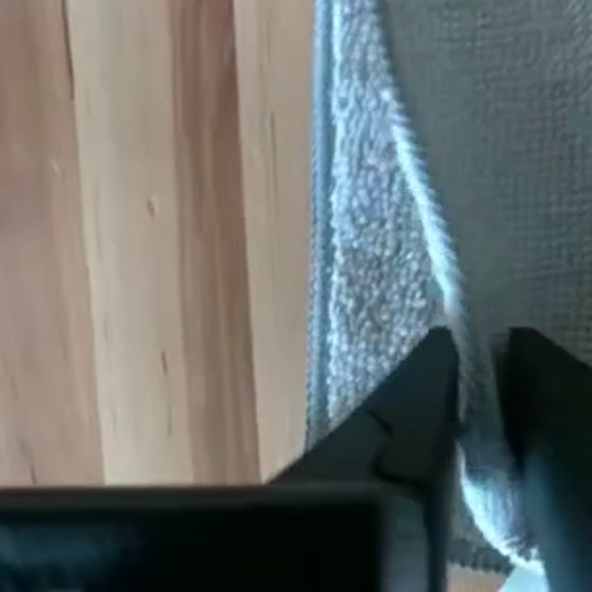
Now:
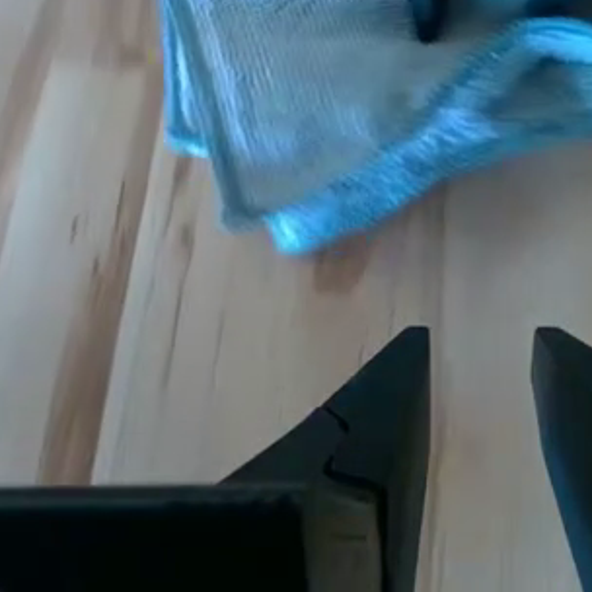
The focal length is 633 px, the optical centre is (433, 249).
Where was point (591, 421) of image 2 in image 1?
on the gripper
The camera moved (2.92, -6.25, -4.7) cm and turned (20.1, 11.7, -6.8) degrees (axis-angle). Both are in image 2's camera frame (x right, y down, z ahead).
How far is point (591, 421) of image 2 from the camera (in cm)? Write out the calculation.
In image 1: it moves with the camera, so can't triangulate
Depth by eye ≈ 7.9 cm
